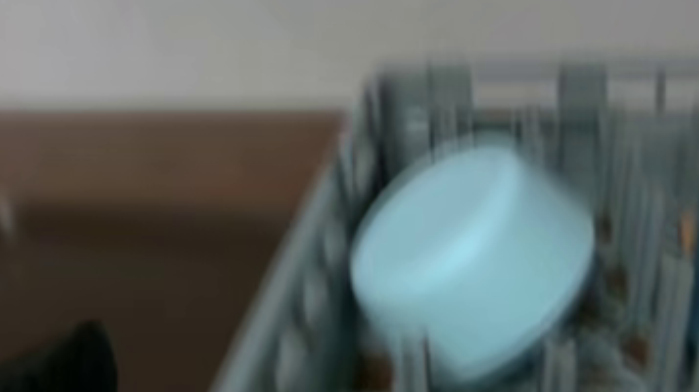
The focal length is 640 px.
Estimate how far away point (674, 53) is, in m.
0.580
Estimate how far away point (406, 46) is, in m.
0.613
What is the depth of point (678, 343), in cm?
26.6
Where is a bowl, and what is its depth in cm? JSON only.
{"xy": [474, 247], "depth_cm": 25.0}
